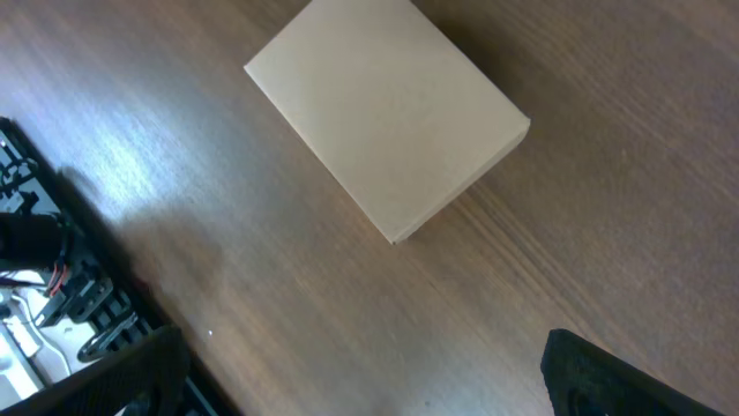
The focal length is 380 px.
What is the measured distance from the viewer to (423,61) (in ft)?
0.95

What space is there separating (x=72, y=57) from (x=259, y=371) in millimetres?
467

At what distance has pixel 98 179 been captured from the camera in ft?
1.52

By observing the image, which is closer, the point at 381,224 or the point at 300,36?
the point at 381,224

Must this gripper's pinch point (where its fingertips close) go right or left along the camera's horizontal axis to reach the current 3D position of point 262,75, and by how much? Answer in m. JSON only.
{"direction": "left", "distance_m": 0.087}

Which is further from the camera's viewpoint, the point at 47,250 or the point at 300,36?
the point at 47,250

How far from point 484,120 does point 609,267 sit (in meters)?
0.20

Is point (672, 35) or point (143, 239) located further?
point (143, 239)

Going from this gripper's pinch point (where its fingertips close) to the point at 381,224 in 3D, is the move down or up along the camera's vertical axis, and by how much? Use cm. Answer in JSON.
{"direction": "up", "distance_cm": 2.1}

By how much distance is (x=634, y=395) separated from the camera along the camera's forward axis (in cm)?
6.4

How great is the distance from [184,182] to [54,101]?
8.91 inches

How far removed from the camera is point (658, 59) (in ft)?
1.15

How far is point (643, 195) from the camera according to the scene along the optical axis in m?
0.34

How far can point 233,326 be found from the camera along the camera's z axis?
412mm

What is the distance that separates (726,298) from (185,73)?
599 mm

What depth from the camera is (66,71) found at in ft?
1.59

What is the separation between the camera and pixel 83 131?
472 mm

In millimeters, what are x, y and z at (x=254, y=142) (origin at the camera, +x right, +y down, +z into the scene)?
(-127, -73, 425)

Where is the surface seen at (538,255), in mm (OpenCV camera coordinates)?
(165, 47, 357)

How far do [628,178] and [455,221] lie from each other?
16.4 centimetres

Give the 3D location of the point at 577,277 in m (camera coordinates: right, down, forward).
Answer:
(0.199, 0.067, 0.349)

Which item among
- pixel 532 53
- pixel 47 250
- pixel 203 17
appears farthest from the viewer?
pixel 203 17

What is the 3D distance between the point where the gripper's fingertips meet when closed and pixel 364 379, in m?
0.32

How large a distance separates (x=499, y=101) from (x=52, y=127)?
0.55 metres

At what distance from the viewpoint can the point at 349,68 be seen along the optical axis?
11.82 inches

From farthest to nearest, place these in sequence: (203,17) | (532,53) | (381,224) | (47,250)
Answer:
(203,17), (47,250), (532,53), (381,224)

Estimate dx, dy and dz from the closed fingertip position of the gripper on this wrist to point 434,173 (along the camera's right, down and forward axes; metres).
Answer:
(0.051, -0.059, 0.186)
